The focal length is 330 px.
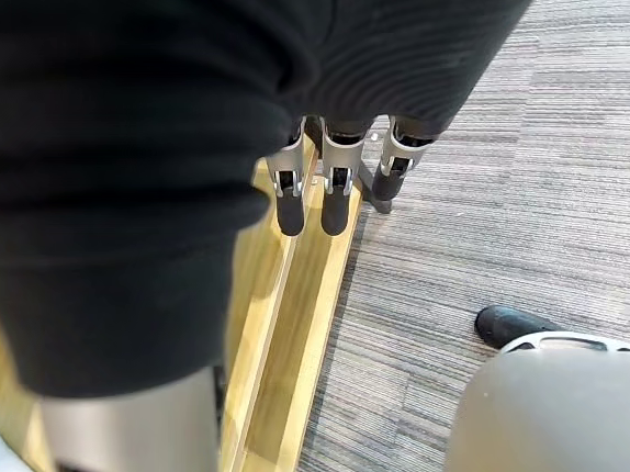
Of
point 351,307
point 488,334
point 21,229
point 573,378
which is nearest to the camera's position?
point 21,229

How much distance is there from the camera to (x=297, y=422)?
501 mm

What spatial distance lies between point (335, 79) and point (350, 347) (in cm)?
56.0

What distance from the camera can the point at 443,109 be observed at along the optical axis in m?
0.087

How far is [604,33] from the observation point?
1.612 feet

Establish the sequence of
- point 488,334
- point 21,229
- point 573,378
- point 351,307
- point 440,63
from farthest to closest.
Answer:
point 351,307 → point 488,334 → point 573,378 → point 440,63 → point 21,229

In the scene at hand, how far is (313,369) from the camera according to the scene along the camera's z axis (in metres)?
0.508

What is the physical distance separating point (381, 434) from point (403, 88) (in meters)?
0.583

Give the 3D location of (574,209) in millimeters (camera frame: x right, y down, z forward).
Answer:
(373, -39, 472)

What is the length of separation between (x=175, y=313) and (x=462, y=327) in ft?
1.768

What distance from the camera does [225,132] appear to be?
0.044 m

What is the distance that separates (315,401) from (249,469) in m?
0.143

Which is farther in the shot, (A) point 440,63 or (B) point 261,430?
(B) point 261,430

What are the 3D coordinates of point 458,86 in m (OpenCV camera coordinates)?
(0.033, -0.035, 0.077)

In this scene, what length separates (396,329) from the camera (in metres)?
0.548

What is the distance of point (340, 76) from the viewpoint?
6.2cm

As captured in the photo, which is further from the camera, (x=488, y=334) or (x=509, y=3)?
(x=488, y=334)

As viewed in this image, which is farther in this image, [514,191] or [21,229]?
[514,191]

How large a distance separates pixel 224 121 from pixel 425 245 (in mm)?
545

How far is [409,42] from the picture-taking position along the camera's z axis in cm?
5.7

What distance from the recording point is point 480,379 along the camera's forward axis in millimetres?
169

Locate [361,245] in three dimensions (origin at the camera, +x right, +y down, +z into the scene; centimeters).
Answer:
(8.4, 1.6, 59.7)

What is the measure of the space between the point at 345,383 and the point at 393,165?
512mm
